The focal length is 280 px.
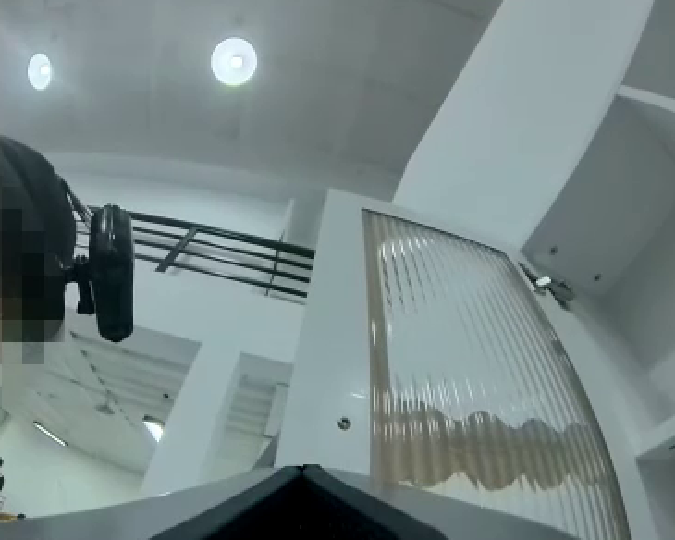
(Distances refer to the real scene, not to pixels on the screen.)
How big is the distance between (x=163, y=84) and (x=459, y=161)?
14.404 ft

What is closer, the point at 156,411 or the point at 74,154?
the point at 156,411

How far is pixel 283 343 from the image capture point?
139.5 cm

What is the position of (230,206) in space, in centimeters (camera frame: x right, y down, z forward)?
(-124.9, -79.2, 321.2)

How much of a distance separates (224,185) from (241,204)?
0.330 metres

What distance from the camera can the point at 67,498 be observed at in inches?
110.13

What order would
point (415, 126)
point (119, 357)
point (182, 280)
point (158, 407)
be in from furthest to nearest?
point (415, 126)
point (158, 407)
point (119, 357)
point (182, 280)

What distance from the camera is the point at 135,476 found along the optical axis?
381.1 cm

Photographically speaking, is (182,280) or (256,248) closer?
(182,280)

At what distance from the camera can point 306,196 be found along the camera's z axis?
3.410 meters

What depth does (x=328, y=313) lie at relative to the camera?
0.201 m

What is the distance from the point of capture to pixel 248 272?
206.9 cm

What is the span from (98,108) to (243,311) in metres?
4.729

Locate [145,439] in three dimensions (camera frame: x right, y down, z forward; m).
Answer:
(-2.704, 2.295, 2.895)

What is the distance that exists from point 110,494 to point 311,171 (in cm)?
726.3

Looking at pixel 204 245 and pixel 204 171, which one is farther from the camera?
pixel 204 171

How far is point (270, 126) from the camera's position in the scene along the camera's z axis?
13.102 feet

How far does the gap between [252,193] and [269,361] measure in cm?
260.3

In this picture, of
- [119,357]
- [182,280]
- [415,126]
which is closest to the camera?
[182,280]

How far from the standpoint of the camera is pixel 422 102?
3862 millimetres

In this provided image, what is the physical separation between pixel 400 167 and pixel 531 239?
172.56 inches

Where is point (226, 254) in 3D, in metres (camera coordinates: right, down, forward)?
(-0.882, -0.147, 2.158)

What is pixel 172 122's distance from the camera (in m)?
3.790
